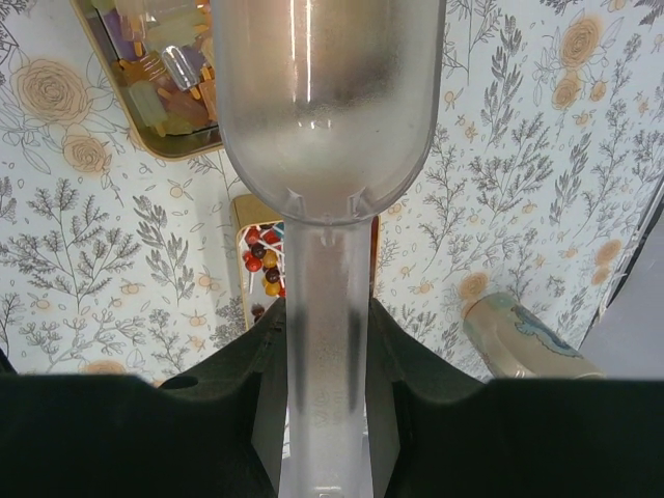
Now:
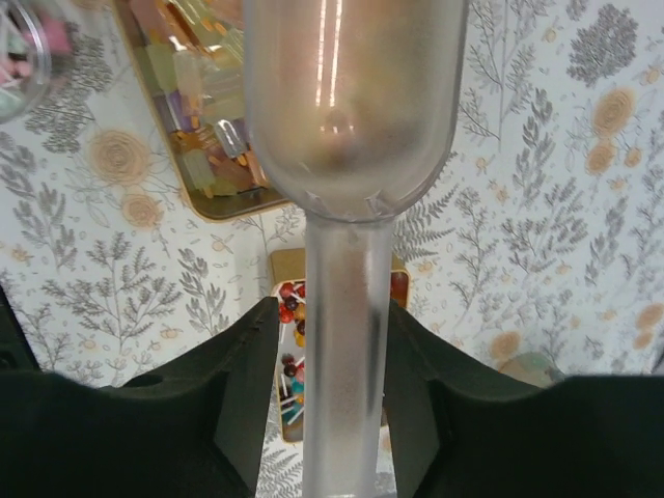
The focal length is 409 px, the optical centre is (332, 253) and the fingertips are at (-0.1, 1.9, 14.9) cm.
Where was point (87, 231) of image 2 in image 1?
[26, 179]
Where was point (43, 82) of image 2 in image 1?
out of view
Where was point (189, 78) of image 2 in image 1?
out of view
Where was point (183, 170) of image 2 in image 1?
[130, 106]
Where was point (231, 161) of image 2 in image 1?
[184, 94]
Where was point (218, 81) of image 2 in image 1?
[162, 0]
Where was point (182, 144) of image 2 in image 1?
[125, 75]
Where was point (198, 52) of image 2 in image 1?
out of view
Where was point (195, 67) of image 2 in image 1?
out of view
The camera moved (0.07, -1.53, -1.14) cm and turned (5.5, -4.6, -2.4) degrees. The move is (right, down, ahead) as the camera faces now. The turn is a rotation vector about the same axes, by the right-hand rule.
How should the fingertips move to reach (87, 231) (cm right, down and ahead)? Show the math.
In image 1: (26, 179)
Lens distortion: small, but the parallax is too slight for a reliable depth
Depth: about 31.0 cm
Right of the camera: about -18.8 cm
Down from the camera: about -1.7 cm
From the fingertips = (right, down, depth) - fingertips = (-18.8, -1.7, 31.0) - (-0.1, 1.9, 14.9) = (-18.7, -3.6, 16.1) cm
Would the fingertips close on that exact spot? no
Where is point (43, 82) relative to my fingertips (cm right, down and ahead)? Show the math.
In image 1: out of view, so can't triangulate
Depth: about 25.1 cm
Right of the camera: about -18.0 cm
Down from the camera: about -10.7 cm
From the fingertips = (right, down, depth) - fingertips = (-18.0, -10.7, 25.1) - (-0.1, 1.9, 14.9) = (-17.9, -12.6, 10.2) cm
Would the fingertips close on that exact spot? no
